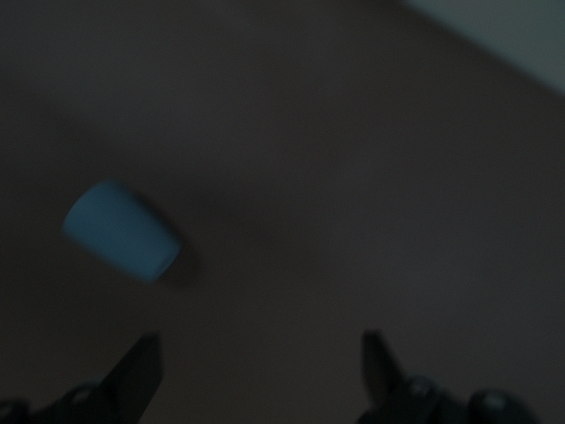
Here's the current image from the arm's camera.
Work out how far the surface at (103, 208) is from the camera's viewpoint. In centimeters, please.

approx. 36.4 cm

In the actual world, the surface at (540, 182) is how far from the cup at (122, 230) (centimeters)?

approx. 46.5 cm

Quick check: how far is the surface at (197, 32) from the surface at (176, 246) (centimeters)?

approx. 26.5 cm

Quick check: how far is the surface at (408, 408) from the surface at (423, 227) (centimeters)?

approx. 32.6 cm

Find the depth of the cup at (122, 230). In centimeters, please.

approx. 36.4 cm

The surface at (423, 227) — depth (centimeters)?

approx. 39.3 cm

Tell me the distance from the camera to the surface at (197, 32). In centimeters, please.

approx. 42.2 cm

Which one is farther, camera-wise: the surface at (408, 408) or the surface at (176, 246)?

the surface at (176, 246)

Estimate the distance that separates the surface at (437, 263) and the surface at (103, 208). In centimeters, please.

approx. 37.5 cm

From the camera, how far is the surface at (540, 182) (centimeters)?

approx. 38.0 cm

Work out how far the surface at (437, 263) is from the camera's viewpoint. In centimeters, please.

approx. 39.0 cm

